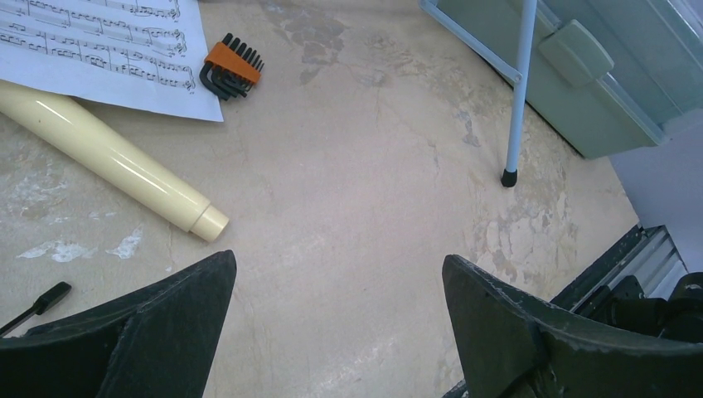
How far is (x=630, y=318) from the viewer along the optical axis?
0.49 m

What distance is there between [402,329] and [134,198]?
0.894 ft

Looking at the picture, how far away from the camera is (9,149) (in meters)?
0.26

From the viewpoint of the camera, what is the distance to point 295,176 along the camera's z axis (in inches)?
14.08

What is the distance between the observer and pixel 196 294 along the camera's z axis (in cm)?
11.0

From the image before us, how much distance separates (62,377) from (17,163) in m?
0.28

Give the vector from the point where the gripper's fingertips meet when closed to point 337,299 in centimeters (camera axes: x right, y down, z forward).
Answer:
(-1.0, 7.0, 19.4)

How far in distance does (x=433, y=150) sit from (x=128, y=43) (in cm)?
34.2

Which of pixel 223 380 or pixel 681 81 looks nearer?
pixel 223 380

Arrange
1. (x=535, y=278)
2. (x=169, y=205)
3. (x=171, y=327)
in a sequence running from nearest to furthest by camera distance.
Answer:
(x=171, y=327) < (x=169, y=205) < (x=535, y=278)

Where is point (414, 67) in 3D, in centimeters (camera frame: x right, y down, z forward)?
(8.0, -18.2, 49.0)

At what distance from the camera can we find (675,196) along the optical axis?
0.67 metres

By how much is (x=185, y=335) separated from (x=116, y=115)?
26.8 centimetres

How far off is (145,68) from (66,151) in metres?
0.09

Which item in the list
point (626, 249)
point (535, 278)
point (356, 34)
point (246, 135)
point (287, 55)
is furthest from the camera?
point (626, 249)

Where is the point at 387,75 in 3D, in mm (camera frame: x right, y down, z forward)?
(41, -161, 461)

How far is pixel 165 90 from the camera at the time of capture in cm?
30.3

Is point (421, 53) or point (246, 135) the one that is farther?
point (421, 53)

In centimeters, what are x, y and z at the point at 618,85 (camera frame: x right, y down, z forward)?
(37.5, -16.4, 50.6)

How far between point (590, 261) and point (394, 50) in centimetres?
44.4

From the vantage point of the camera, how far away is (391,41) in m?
0.48

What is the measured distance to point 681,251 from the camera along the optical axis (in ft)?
2.26

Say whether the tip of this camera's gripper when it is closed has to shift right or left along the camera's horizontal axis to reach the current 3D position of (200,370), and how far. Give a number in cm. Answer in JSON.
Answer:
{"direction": "left", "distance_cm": 4.3}

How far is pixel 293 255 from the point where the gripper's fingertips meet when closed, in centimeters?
19.4

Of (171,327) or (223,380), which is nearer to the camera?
(171,327)

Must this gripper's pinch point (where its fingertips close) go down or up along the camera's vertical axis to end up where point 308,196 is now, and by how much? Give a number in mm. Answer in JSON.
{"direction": "up", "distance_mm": 28}

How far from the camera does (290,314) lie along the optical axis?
1.040 feet
